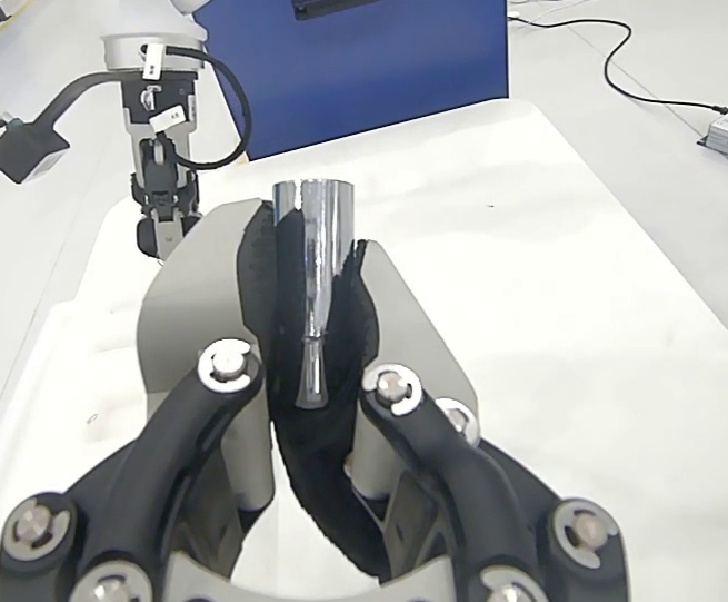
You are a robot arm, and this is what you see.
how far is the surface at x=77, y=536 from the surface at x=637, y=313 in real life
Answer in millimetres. About 457 millimetres.
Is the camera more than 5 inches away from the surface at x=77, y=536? Nope.
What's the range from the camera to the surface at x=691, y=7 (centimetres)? About 203.2 centimetres.
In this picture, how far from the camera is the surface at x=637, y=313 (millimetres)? About 447 millimetres.
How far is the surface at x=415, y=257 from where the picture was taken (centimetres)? About 53.7 centimetres.
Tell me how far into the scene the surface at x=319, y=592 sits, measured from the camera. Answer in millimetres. About 349 millimetres.
